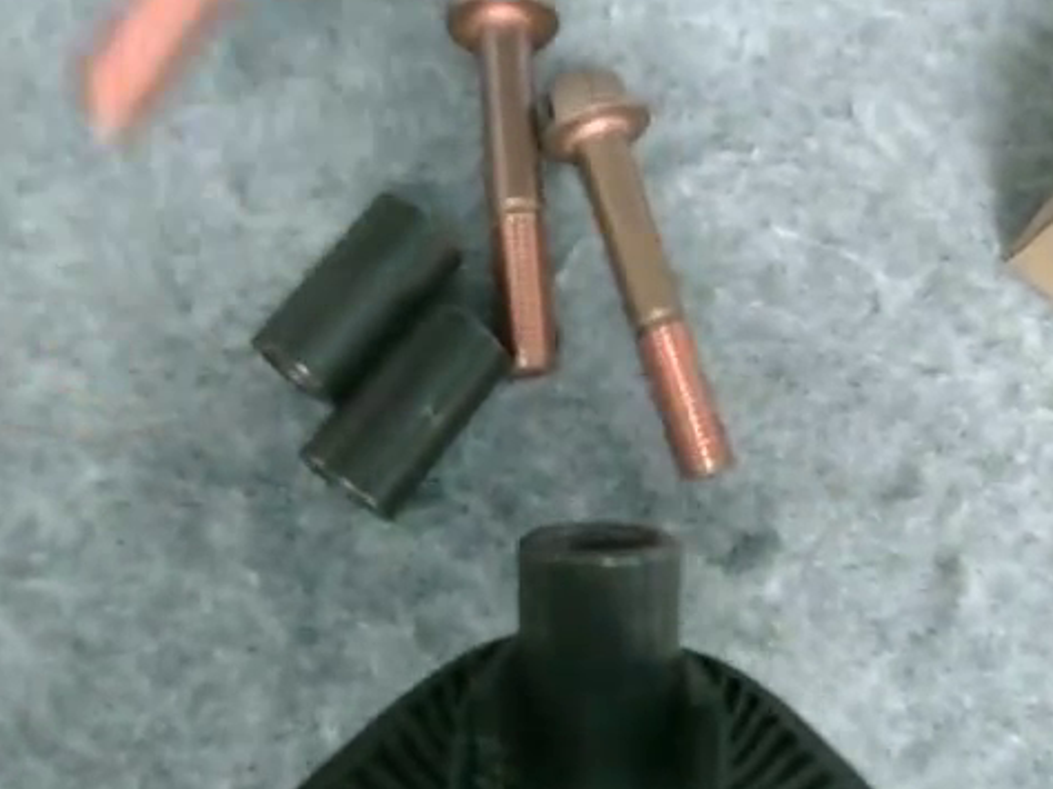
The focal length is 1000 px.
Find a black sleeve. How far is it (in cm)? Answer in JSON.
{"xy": [598, 594], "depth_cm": 11.1}
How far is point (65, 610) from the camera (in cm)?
15.7
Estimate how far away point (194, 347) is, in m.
0.169
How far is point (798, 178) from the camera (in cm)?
19.4
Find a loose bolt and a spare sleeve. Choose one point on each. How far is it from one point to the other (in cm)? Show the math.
Loose bolt: at (505, 161), depth ≈ 17.7 cm
Spare sleeve: at (354, 292), depth ≈ 16.2 cm
Gap in the image plane ≈ 3.4 cm
Depth gap = 17.7 - 16.2 = 1.5 cm
Distance = sqrt(gap in the image plane^2 + depth gap^2) = sqrt(3.4^2 + 1.5^2) = 3.7 cm
